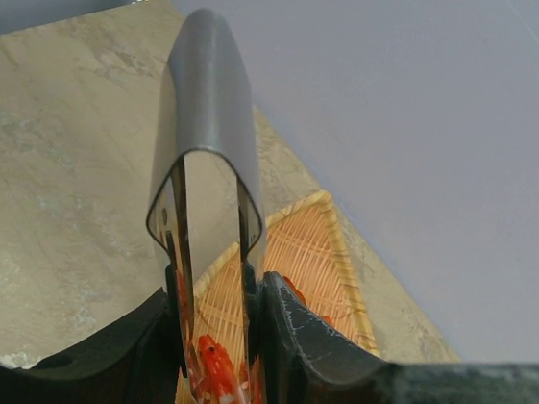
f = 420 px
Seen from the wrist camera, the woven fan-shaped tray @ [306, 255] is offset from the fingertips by 2.3 inches right.
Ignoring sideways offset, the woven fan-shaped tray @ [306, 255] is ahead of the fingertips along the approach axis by 5.2 inches.
